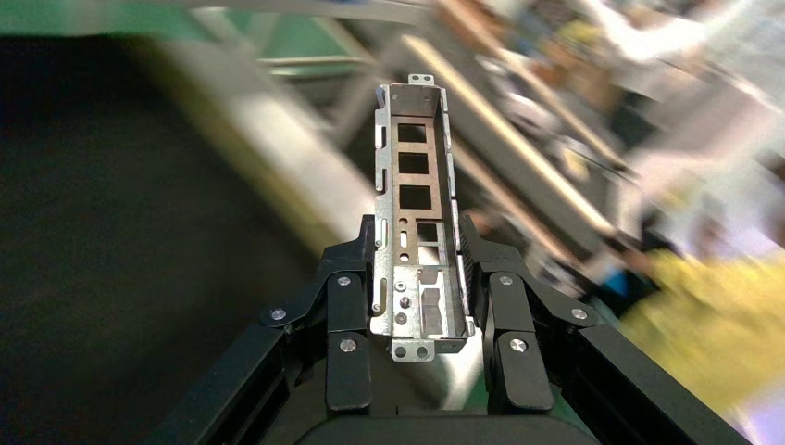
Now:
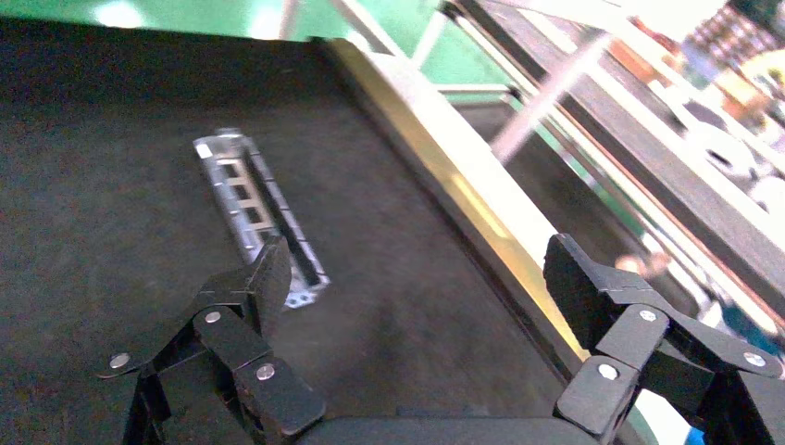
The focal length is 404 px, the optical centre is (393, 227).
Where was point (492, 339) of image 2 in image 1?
hidden
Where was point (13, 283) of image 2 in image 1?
out of view
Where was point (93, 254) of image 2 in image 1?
out of view
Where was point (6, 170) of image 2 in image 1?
out of view
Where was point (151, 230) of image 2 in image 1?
out of view
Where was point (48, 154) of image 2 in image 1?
out of view
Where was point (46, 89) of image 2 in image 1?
out of view
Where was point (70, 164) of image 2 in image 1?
out of view
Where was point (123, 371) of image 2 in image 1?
on the gripper
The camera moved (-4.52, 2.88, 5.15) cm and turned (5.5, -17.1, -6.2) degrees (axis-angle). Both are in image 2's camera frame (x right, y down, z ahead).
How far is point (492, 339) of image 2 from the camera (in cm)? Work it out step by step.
In image 1: hidden, so can't triangulate
Estimated depth ≈ 31.1 cm
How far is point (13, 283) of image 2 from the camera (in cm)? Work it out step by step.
In image 1: out of view, so can't triangulate
Estimated depth ≈ 18.2 cm
